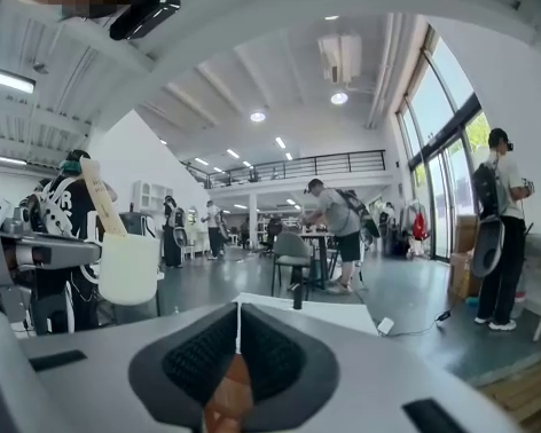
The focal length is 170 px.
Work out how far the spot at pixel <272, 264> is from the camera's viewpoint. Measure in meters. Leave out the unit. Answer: 4.085
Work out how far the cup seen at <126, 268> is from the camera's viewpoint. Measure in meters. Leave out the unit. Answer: 0.172
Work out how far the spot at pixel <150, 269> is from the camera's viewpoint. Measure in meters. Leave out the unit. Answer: 0.204
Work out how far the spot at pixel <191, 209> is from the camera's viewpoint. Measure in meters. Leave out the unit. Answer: 4.743
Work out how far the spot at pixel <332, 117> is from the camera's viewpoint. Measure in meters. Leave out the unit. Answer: 6.634
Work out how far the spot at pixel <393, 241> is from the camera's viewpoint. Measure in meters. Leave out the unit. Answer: 4.874
